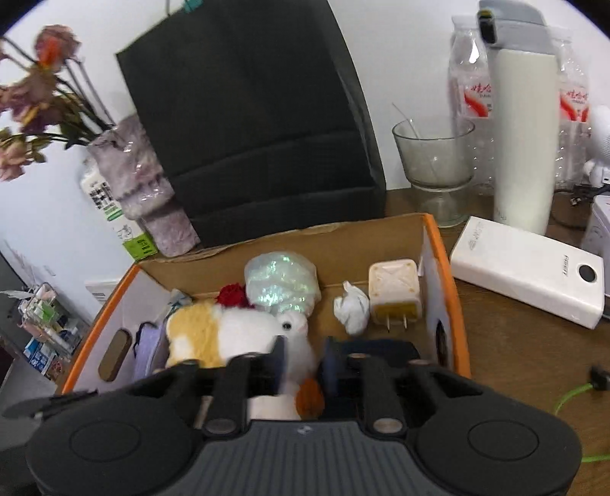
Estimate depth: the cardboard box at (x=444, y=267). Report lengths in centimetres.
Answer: 15.9 cm
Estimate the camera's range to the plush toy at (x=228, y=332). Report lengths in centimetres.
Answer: 19.6 cm
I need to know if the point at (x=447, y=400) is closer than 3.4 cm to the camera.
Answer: no
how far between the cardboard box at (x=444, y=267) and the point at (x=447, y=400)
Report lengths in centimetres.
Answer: 11.5 cm
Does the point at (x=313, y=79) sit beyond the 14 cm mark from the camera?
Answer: yes
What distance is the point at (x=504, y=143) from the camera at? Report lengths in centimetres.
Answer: 18.0 cm
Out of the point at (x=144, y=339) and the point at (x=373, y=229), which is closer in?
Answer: the point at (x=373, y=229)
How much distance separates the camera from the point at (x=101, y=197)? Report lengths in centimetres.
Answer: 40.0 cm
